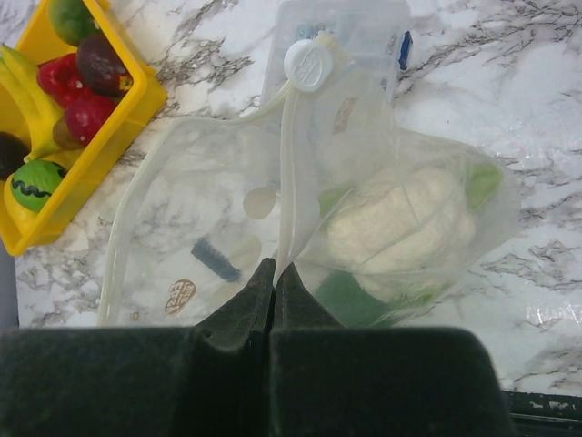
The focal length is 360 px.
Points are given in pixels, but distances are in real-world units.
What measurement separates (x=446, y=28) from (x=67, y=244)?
62.0 centimetres

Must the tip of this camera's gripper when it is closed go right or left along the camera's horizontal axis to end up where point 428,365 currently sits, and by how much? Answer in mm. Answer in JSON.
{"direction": "right", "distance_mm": 18}

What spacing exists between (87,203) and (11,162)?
154 millimetres

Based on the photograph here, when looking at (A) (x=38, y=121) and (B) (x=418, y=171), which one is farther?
(A) (x=38, y=121)

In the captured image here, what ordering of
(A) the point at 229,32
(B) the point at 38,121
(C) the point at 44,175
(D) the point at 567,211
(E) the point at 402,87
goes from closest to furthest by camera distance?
(D) the point at 567,211
(E) the point at 402,87
(A) the point at 229,32
(C) the point at 44,175
(B) the point at 38,121

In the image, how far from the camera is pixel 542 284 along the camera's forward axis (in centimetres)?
30.9

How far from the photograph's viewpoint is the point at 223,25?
1.477ft

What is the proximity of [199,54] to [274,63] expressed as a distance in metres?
0.12

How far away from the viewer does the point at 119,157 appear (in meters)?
0.53

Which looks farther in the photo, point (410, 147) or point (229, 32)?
point (229, 32)

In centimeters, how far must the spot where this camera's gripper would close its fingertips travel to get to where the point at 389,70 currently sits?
25.6

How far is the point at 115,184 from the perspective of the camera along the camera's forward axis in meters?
0.54

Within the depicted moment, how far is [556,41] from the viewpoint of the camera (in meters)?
0.30

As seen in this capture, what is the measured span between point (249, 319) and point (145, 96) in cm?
44.9

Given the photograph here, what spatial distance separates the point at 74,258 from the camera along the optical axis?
22.88 inches

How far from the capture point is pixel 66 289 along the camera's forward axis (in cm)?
59.2

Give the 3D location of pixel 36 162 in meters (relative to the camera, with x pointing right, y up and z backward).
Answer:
(-0.378, 0.085, -0.520)

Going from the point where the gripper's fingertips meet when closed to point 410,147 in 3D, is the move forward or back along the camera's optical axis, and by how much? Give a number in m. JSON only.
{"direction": "forward", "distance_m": 0.187}

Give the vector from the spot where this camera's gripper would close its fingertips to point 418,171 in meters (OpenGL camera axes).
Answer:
(0.121, 0.064, -0.179)

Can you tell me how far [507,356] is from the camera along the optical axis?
321mm

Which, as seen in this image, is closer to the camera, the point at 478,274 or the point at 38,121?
the point at 478,274

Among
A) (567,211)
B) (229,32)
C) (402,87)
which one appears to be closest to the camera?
(567,211)

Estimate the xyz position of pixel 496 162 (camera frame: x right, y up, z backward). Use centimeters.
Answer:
(18.5, 5.2, -32.1)

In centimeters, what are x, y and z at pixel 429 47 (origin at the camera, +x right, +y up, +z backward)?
(13.4, 16.9, -34.7)

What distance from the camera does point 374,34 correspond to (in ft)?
1.18

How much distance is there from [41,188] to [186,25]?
1.007 ft
